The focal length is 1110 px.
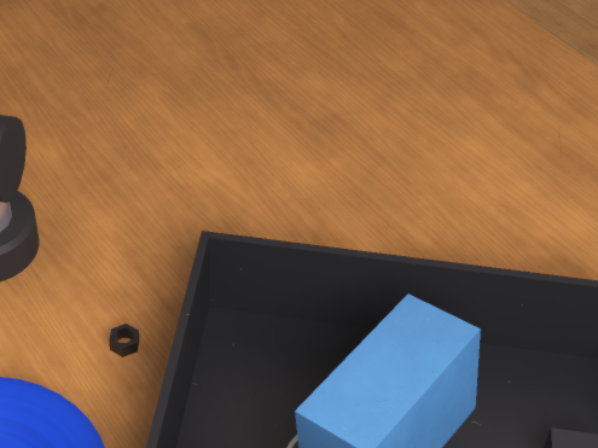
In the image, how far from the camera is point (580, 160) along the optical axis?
3.057 feet

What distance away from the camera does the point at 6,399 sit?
2.354 feet

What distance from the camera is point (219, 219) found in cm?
86.2

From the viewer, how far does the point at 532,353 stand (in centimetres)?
78.2

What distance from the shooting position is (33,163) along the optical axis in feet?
2.935

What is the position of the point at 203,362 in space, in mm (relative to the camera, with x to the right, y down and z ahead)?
(-65, 95, 760)

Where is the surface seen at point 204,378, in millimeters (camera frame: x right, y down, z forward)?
(-64, 105, 751)

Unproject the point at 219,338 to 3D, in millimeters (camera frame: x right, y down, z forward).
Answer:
(-56, 80, 775)

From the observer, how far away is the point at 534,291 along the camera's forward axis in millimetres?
742

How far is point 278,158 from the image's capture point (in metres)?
0.914

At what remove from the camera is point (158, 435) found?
0.632 meters

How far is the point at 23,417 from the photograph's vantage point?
2.334 feet
